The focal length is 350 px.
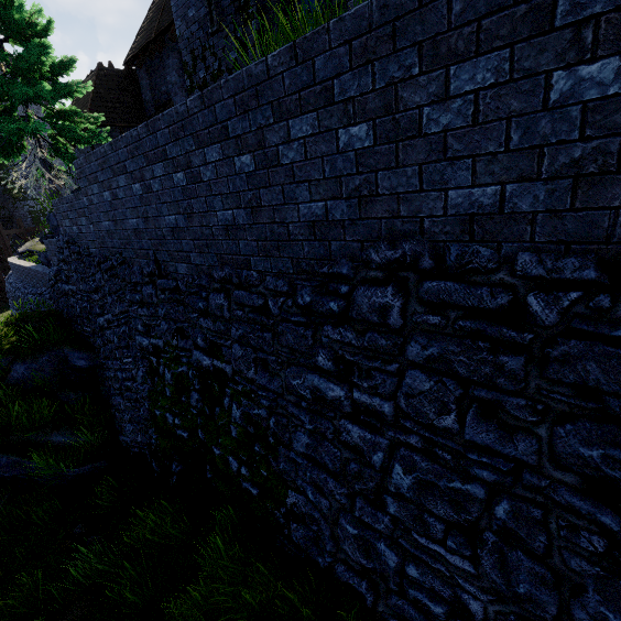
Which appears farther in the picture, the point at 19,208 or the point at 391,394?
the point at 19,208

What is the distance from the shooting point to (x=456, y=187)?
2.52m

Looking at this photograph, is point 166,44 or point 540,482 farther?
point 166,44

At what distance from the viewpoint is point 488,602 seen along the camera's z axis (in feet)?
9.21

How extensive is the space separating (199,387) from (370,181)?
4443 millimetres

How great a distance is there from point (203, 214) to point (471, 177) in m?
3.50

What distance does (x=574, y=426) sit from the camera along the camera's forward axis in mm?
2269

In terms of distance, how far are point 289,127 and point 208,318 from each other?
3.06m

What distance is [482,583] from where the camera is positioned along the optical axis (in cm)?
281

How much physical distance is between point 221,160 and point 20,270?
20100 millimetres

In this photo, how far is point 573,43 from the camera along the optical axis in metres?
1.93

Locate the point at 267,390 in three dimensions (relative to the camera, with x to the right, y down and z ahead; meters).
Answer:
(-0.58, 1.05, 4.58)

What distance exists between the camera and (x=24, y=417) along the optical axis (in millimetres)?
8000

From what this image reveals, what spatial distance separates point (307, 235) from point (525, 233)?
76.1 inches

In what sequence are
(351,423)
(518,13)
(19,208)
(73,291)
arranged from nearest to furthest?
(518,13), (351,423), (73,291), (19,208)

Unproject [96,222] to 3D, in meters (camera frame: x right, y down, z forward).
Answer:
(-4.83, -1.97, 7.84)

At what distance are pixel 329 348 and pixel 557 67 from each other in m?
2.68

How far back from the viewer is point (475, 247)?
101 inches

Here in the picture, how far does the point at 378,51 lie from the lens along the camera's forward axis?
260 centimetres

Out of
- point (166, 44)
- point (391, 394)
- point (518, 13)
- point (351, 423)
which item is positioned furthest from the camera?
point (166, 44)

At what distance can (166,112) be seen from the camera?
463 centimetres

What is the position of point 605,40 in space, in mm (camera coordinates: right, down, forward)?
(1476, -1357, 1846)
